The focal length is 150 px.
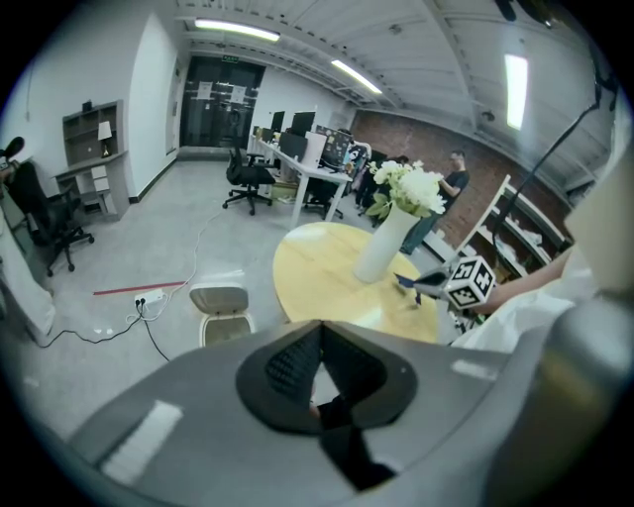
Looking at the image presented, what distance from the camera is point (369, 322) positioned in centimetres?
33.4

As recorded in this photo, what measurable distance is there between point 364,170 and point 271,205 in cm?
155.0

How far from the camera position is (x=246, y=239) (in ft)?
4.673

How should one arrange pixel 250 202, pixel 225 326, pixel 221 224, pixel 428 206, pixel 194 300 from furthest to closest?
pixel 250 202 > pixel 221 224 > pixel 225 326 > pixel 194 300 > pixel 428 206

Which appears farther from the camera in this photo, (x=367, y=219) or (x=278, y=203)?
(x=367, y=219)

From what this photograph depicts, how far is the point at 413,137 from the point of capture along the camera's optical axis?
2813mm

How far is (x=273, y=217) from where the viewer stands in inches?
74.20

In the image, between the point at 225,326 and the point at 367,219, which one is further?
the point at 367,219

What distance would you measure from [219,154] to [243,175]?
293.4 centimetres

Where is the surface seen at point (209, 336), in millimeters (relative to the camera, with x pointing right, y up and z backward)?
(-436, -366, -460)

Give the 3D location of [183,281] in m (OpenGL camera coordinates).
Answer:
(-0.997, -0.274, -0.861)

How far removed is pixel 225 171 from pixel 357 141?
396.9 centimetres

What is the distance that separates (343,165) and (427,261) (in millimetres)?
2325

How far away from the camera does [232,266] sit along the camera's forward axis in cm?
112.6

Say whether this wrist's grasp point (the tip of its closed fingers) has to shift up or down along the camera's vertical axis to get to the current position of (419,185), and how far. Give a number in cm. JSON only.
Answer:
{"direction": "up", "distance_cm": 16.7}

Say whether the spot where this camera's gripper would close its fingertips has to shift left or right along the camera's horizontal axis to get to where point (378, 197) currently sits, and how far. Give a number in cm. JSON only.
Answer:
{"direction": "right", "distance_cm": 13.4}

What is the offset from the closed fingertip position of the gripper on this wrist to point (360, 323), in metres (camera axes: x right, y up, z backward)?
(0.090, -0.135, -0.215)

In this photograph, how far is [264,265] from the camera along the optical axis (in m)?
1.258

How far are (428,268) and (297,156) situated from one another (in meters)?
2.612

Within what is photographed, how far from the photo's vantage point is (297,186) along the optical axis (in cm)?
234.7

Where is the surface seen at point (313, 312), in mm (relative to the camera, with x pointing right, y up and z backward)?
(-12, -151, -315)

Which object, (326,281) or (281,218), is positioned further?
(281,218)

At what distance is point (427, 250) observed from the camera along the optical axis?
2872 mm

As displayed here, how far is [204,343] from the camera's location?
1.319ft

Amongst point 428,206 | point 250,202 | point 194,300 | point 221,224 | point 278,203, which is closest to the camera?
point 428,206

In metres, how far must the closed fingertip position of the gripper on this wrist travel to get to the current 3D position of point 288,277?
0.277

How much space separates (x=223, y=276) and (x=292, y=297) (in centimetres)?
98.3
